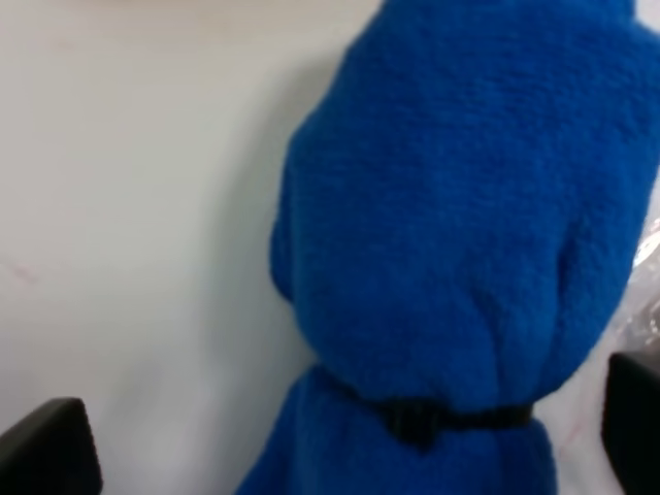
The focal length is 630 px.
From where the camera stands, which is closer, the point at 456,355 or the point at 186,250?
the point at 456,355

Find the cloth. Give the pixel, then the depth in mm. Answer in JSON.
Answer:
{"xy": [464, 228], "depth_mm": 109}

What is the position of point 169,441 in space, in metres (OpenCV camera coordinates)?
(-0.040, 0.050, 0.159)

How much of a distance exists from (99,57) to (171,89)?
0.02 m

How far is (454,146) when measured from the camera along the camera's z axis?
0.359 feet

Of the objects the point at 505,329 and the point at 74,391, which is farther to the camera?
the point at 74,391

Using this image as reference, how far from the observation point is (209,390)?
15.9cm

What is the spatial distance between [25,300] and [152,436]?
0.05 m

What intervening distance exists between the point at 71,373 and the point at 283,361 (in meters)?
0.05

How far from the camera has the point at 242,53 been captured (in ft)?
0.52

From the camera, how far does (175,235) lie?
159 millimetres

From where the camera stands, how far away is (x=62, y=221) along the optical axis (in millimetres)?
158

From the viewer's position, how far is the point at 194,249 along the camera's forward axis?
0.16m

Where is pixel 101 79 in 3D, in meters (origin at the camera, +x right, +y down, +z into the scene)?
(-0.057, -0.041, 0.159)

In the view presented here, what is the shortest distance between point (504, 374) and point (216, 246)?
81 mm

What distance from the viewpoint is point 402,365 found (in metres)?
0.11

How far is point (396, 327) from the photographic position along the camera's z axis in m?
0.11

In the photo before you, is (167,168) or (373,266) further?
(167,168)
